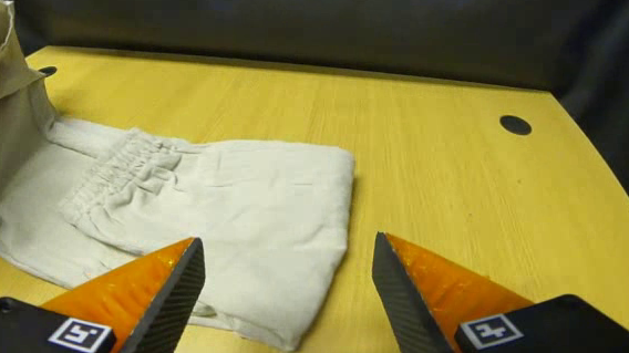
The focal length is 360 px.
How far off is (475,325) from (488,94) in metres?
0.594

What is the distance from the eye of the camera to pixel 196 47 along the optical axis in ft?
1.965

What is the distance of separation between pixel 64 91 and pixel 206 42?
29.7cm

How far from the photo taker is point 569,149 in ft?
1.482

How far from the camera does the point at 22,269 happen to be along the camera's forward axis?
0.256 metres

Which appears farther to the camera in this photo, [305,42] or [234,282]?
[305,42]

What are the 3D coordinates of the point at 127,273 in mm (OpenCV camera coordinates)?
(-66, 45, 114)

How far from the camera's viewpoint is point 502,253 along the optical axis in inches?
12.91

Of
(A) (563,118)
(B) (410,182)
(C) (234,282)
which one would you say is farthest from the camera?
(A) (563,118)

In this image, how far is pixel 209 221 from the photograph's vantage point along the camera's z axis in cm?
30.9

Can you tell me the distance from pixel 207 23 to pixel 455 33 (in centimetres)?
44.0

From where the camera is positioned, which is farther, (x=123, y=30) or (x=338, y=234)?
(x=123, y=30)

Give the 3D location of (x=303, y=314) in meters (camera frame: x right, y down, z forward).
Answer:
(-0.006, 0.122, 0.254)

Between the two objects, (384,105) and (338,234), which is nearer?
(338,234)

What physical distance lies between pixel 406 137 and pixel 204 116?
29.0 cm

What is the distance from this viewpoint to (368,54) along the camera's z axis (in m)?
0.576

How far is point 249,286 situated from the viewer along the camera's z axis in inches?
10.30

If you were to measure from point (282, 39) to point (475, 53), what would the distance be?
0.345 m

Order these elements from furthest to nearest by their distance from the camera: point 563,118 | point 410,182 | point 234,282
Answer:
1. point 563,118
2. point 410,182
3. point 234,282

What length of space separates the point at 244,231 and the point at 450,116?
37.7cm

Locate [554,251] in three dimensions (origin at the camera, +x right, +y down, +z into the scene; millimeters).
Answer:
(262, 112, 322)

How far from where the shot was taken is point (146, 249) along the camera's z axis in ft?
0.890

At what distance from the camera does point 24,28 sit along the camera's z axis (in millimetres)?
572
